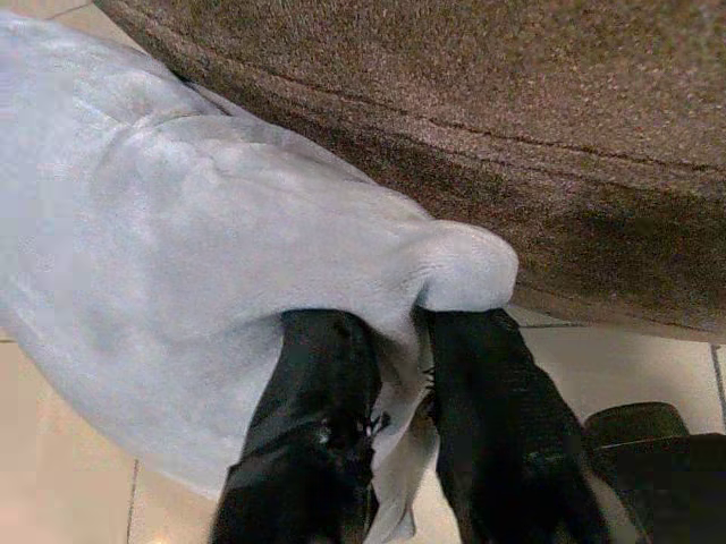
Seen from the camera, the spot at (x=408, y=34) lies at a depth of 10.3 cm.
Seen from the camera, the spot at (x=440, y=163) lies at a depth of 13.6 cm.
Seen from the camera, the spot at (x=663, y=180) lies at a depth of 11.1 cm.
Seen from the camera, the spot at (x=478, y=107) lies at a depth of 11.0 cm.
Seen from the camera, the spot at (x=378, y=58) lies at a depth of 11.0 cm.
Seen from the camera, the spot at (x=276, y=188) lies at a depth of 9.7 cm.
